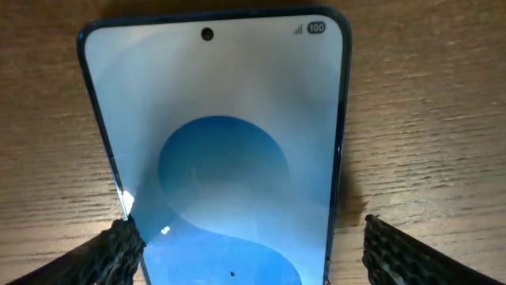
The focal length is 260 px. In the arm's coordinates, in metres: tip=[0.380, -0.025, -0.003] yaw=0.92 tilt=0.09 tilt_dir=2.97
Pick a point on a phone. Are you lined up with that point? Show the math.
Phone: at (217, 86)
Going straight down, the gripper lands at: (251, 232)
Error right in the picture ≈ -0.011 m
Error up in the picture ≈ 0.054 m
Picture right, in the arm's axes = (cos(yaw), sin(yaw)) = (cos(0.92), sin(0.92)) = (0.606, 0.796)
Picture up, in the arm's axes = (-sin(yaw), cos(yaw)) = (-0.796, 0.606)
Move = error right × picture right + error up × picture up = -0.011 × (0.606, 0.796) + 0.054 × (-0.796, 0.606) = (-0.050, 0.024) m
New position = tip + move = (0.380, -0.025) + (-0.050, 0.024) = (0.330, -0.001) m
Length of the move = √((-0.050)² + 0.024²) = 0.055 m
Lined up (within 0.02 m)? 0.055 ≥ 0.02, so no
